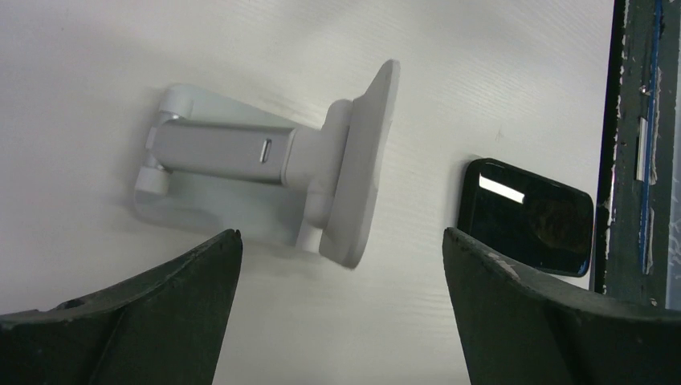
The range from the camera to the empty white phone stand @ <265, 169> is 0.120 m.
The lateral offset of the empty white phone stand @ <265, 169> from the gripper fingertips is 0.026 m left.
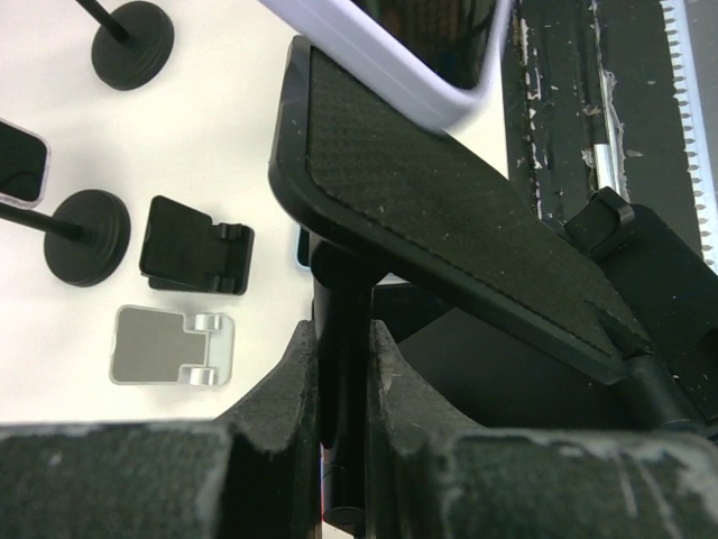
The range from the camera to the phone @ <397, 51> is 0.113 m.
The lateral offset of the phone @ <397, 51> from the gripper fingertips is 0.013 m right.
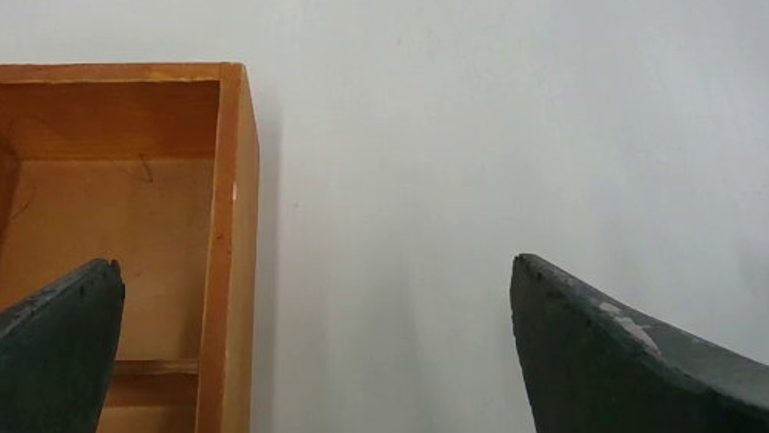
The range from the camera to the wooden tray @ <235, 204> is 0.175 m.
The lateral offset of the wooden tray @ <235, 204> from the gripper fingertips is 0.021 m left.
